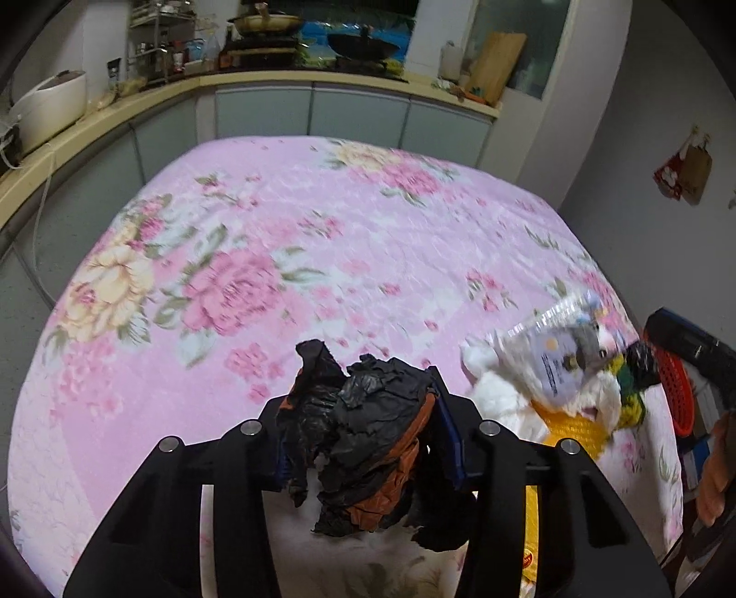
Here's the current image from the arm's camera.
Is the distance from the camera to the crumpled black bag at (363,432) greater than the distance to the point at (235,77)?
No.

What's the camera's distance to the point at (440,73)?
Approx. 110.6 cm.

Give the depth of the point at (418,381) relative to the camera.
Approx. 8.7 cm.

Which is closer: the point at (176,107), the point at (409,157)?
The point at (409,157).

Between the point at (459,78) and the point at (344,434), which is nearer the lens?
The point at (344,434).

